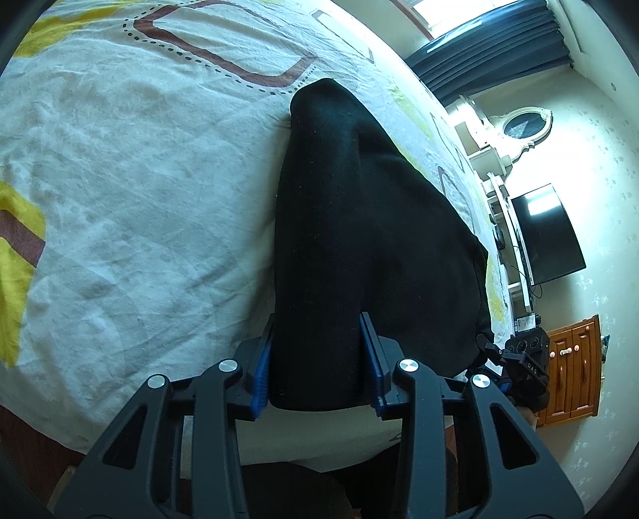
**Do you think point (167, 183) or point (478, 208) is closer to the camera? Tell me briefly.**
That's point (167, 183).

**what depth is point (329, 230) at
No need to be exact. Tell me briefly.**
118 mm or so.

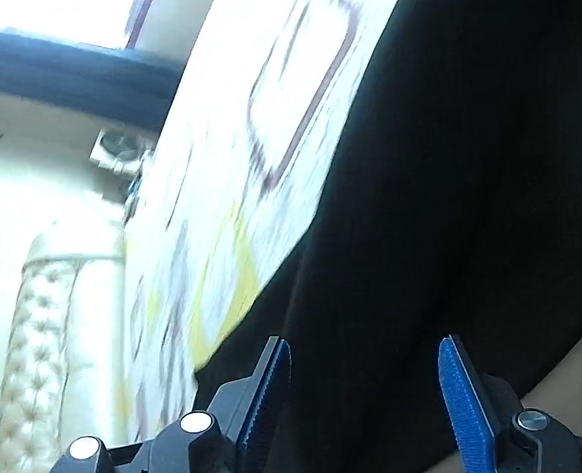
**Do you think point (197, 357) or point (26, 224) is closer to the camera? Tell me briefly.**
That's point (197, 357).

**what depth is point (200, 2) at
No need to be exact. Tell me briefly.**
2769 mm or so.

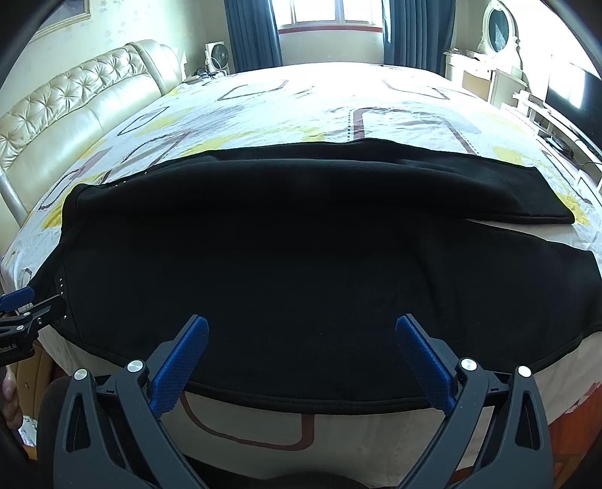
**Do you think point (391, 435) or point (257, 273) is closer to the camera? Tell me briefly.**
That's point (391, 435).

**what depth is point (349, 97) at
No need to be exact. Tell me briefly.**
473 mm or so.

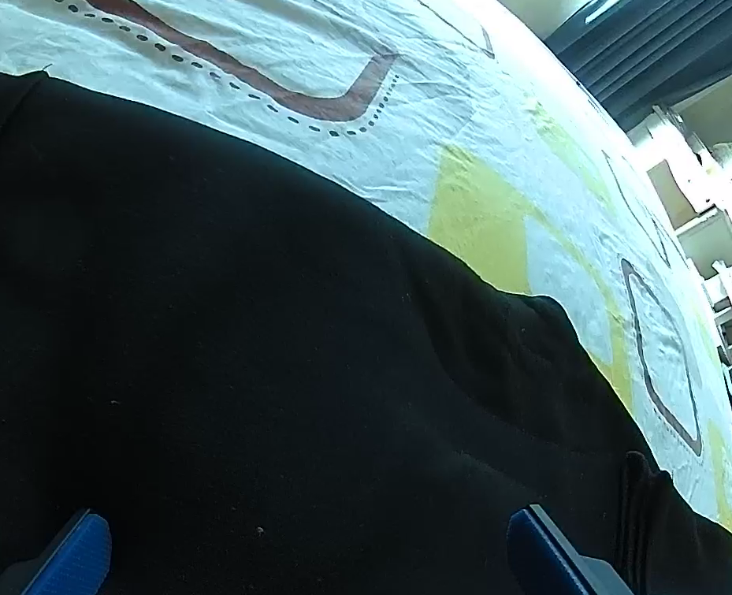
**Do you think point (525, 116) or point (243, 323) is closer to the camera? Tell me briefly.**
That's point (243, 323).

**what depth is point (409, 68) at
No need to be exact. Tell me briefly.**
385 mm or so.

